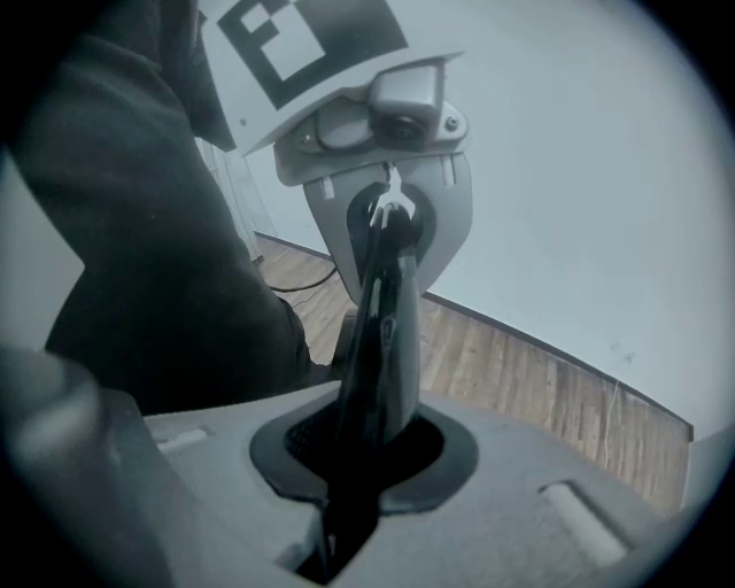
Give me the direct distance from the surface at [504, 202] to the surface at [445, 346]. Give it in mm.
About 833 mm
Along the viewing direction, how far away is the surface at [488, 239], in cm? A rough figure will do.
About 72 cm
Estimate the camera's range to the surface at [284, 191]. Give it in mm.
About 1247 mm
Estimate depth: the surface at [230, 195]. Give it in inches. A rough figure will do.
About 48 in
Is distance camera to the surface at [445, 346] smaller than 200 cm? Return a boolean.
True
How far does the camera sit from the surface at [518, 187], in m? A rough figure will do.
About 0.49 m
